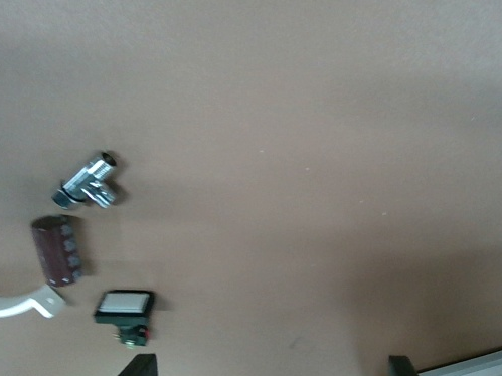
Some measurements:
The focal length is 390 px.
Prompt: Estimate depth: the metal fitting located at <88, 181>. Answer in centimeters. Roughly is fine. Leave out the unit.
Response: 32

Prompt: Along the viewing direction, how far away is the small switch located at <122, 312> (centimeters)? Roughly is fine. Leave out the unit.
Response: 37

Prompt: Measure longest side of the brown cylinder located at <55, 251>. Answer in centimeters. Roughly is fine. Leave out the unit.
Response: 6

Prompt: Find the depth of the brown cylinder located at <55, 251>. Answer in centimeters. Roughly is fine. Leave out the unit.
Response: 34

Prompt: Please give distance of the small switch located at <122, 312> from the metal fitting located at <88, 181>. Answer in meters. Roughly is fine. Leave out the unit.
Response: 0.13

